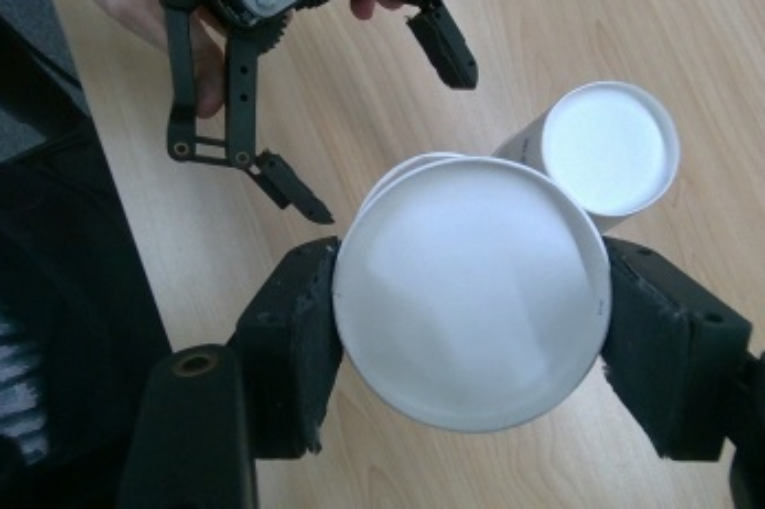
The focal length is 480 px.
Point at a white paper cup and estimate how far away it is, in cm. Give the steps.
Location: (598, 142)
Edges: (550, 109), (665, 190)
Size in the image = √((665 − 550)² + (190 − 109)²) = 141 px
Actual size ≈ 5.8 cm
Distance from the camera = focal length × actual size / size in the image = 480 × 5.8 / 141 = 19.7 cm
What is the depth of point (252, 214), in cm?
35.3
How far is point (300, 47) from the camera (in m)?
0.366
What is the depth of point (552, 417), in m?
0.343
